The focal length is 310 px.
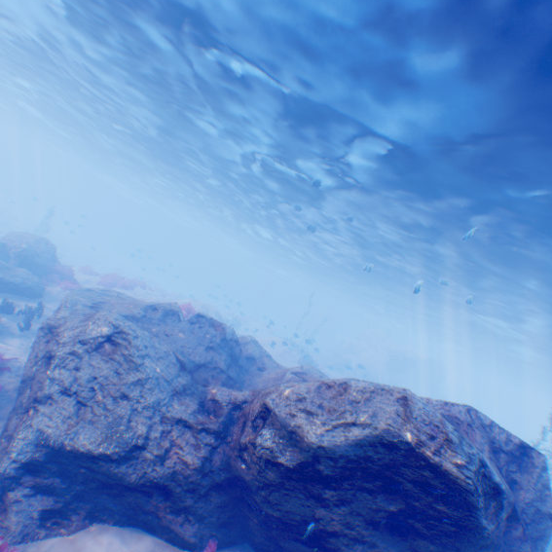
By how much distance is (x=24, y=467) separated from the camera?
5.63m

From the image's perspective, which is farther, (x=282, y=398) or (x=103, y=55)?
(x=103, y=55)

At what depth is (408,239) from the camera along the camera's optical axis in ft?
61.3

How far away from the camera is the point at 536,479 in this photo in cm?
658

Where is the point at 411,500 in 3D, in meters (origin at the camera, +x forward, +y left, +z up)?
(4.97, -2.19, -3.66)

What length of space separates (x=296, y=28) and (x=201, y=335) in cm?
967

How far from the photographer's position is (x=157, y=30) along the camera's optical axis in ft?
38.9

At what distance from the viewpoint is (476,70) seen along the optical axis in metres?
7.75

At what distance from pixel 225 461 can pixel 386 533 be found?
3.14 meters

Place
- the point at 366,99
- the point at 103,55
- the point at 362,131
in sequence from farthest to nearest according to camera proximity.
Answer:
the point at 103,55
the point at 362,131
the point at 366,99

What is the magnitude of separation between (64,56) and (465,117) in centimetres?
2086

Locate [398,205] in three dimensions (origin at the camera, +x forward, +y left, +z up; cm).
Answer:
(1557, -592, 335)

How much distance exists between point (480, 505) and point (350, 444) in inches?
73.1

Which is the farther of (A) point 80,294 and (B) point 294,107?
(B) point 294,107

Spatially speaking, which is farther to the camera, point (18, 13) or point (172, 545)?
point (18, 13)

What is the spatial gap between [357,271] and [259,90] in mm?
22943

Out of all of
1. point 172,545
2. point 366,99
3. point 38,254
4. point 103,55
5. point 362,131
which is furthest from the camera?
point 38,254

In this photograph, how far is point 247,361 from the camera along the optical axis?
12034mm

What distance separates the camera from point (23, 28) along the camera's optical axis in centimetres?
1689

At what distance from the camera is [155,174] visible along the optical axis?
117ft

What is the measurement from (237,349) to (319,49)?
9.95 meters

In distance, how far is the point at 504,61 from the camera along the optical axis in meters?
7.28

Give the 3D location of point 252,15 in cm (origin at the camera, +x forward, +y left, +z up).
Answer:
(923, 69, 740)
